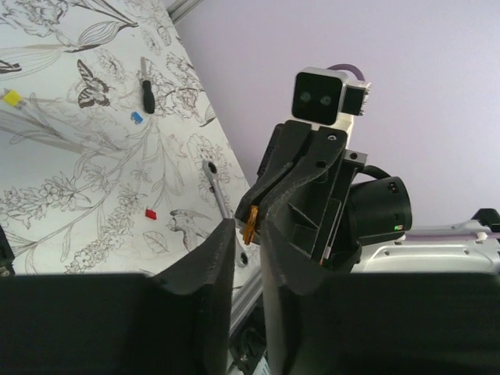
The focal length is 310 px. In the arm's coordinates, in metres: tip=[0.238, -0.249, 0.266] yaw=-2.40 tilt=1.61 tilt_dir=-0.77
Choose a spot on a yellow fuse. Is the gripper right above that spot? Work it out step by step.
Yellow fuse: pixel (12, 98)
Where the gripper would land: (237, 225)
Offset right in the image ≈ -0.111 m
Offset up in the image ≈ 0.229 m
Image right, in the arm's axes = (cos(yaw), sin(yaw)) = (cos(-2.40), sin(-2.40)) = (-0.737, -0.675)
Image up, in the arm's axes = (-sin(yaw), cos(yaw)) = (0.675, -0.737)
Move = offset right × image right + offset up × image up = -0.111 × (-0.737, -0.675) + 0.229 × (0.675, -0.737) = (0.236, -0.094) m
New position = tip + move = (0.238, -0.249) + (0.236, -0.094) = (0.474, -0.343) m
Distance to move = √(0.236² + (-0.094)²) = 0.254 m
Lined up (within 0.02 m)? 0.254 ≥ 0.02, so no
